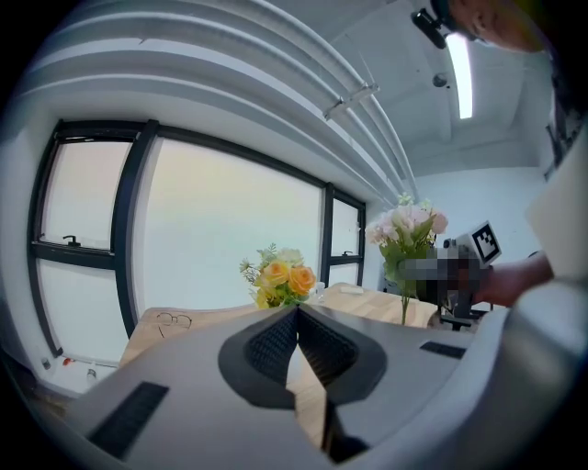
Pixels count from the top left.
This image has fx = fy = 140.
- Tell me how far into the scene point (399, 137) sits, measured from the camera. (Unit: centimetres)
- 212.7 cm
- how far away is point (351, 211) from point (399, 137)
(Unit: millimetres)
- 2217 mm
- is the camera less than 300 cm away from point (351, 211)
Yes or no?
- yes
